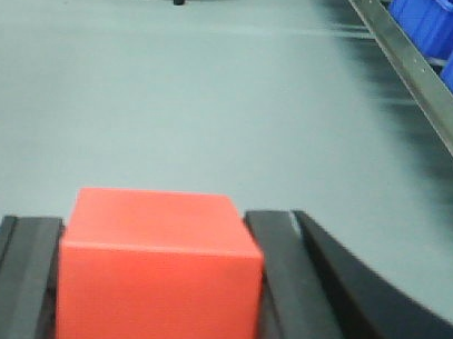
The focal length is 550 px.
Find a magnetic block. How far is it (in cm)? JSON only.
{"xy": [160, 269], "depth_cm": 9.0}
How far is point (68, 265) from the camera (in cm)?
9.0
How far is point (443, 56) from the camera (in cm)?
152.2
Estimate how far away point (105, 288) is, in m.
0.091
